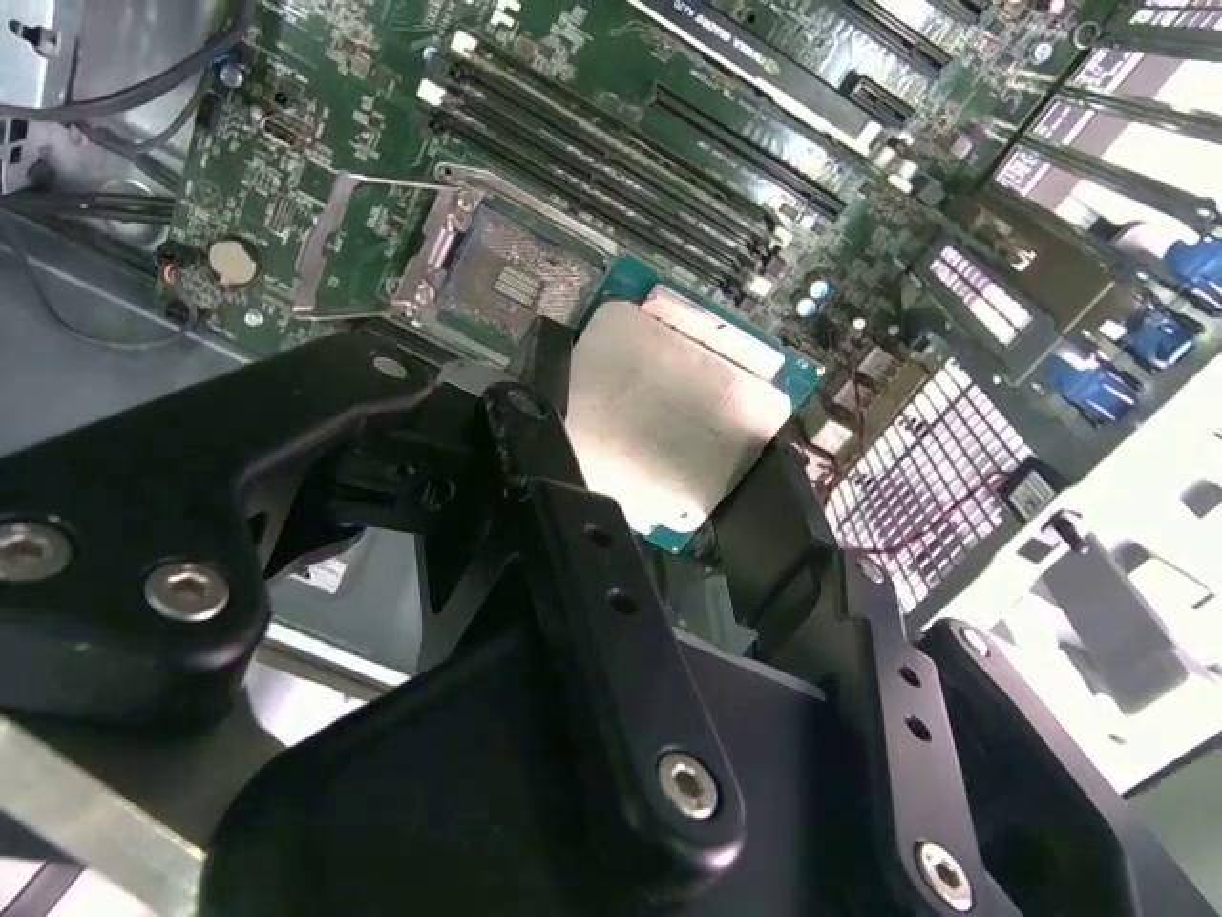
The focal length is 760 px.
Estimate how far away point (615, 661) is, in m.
0.072
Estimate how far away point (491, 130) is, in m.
0.299
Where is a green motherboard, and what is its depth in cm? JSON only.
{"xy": [443, 167], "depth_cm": 30.8}
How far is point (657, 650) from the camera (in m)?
0.076
